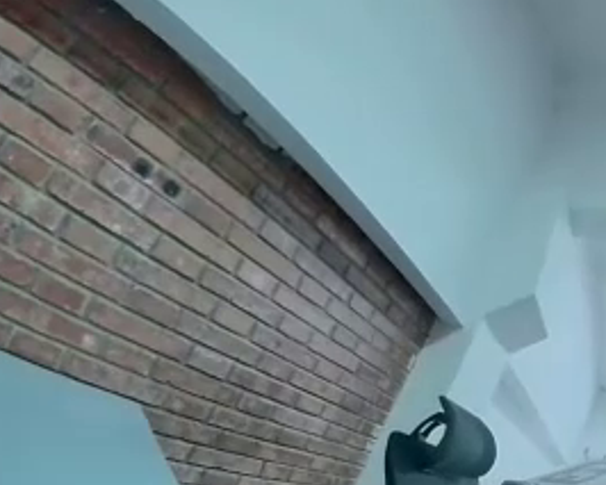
The range from the camera to point 408,429 is 42 in.
Looking through the camera, point 67,363 is about 23 in away.
The straight-line distance between point 541,269 and point 388,44 is 36 in.
The camera is separated from point 572,192 by 51 in.
Compared with point 315,53, point 388,44 is farther from the lens by 5 in.
The camera is separated from point 541,269 by 44 in.
Relative to the camera, point 169,376 sits at a depth of 28 in.
